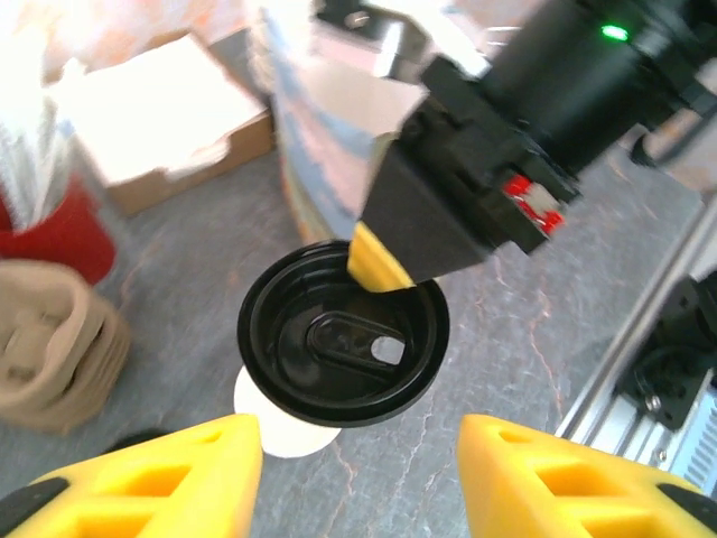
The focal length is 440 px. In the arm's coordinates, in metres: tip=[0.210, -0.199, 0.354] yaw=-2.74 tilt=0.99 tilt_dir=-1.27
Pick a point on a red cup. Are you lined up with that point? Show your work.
Red cup: at (71, 238)
Where the gripper would land if it went straight down: (309, 505)
Offset right in the picture ≈ -0.235 m
Offset up in the picture ≈ 0.216 m
Picture right, in the arm's axes = (cos(yaw), sin(yaw)) = (cos(-2.74), sin(-2.74)) = (-0.920, -0.391)
Picture up, in the arm's axes = (-sin(yaw), cos(yaw)) = (0.391, -0.920)
Move = offset right × picture right + offset up × picture up = -0.235 × (-0.920, -0.391) + 0.216 × (0.391, -0.920) = (0.301, -0.107) m
New position = tip + move = (0.210, -0.199) + (0.301, -0.107) = (0.511, -0.306) m
Length of the move = √(0.301² + (-0.107)²) = 0.319 m
Lined up (within 0.02 m)? 0.319 ≥ 0.02, so no
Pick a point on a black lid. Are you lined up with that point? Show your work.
Black lid: at (312, 330)
Where the gripper would land if it went straight down: (309, 505)
Offset right in the picture ≈ -0.010 m
Offset up in the picture ≈ 0.063 m
Picture right, in the arm's axes = (cos(yaw), sin(yaw)) = (cos(-2.74), sin(-2.74)) = (-0.920, -0.391)
Picture up, in the arm's axes = (-sin(yaw), cos(yaw)) = (0.391, -0.920)
Move = offset right × picture right + offset up × picture up = -0.010 × (-0.920, -0.391) + 0.063 × (0.391, -0.920) = (0.034, -0.054) m
New position = tip + move = (0.210, -0.199) + (0.034, -0.054) = (0.244, -0.253) m
Length of the move = √(0.034² + (-0.054)²) = 0.064 m
Lined up (within 0.02 m)? 0.064 ≥ 0.02, so no
